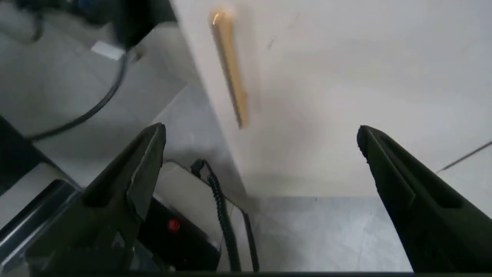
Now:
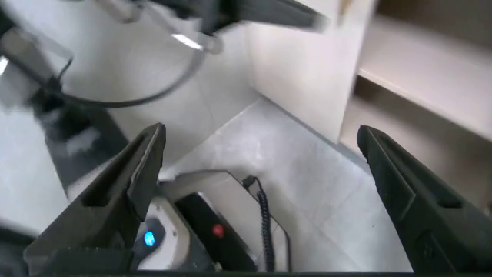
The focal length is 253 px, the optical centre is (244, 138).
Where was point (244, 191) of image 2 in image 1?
[194, 177]
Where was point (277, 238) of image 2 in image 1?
[235, 219]
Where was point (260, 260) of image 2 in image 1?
[222, 245]
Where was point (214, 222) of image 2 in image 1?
[168, 218]
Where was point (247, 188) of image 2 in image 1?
[198, 173]
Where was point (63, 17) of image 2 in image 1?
out of view
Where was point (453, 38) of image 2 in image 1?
out of view
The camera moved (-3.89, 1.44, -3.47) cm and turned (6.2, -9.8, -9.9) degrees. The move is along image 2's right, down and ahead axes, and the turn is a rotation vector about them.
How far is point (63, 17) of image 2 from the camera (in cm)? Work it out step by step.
Same point in image 1: out of view, so can't triangulate
Estimated depth ≈ 55.0 cm
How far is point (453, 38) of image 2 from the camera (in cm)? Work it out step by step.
Same point in image 1: out of view, so can't triangulate
Estimated depth ≈ 60.4 cm
